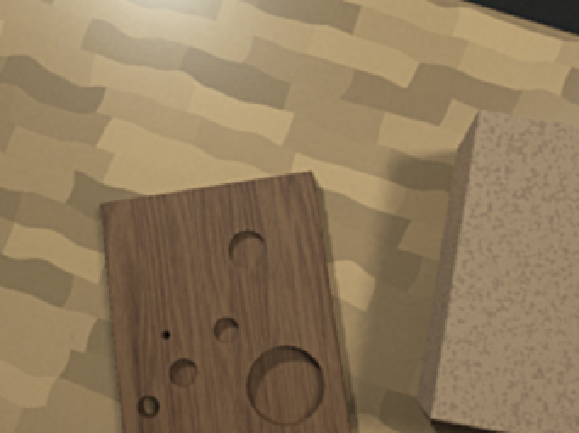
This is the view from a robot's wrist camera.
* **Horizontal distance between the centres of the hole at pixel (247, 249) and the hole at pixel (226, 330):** 4.9 cm
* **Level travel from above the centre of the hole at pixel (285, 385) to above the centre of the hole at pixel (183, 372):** 6.0 cm
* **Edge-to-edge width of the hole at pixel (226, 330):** 1.5 cm
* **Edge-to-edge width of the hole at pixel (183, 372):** 1.7 cm
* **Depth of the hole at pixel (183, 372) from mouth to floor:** 0.4 cm
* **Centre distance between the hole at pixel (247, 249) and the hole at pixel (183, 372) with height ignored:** 8.0 cm
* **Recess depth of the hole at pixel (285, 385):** 0.9 cm
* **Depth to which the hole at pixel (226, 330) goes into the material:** 0.6 cm
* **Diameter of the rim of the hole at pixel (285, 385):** 4.5 cm
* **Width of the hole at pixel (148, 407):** 1.3 cm
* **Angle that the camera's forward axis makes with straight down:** 12°
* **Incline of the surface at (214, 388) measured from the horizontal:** 0°
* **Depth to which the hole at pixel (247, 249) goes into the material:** 0.4 cm
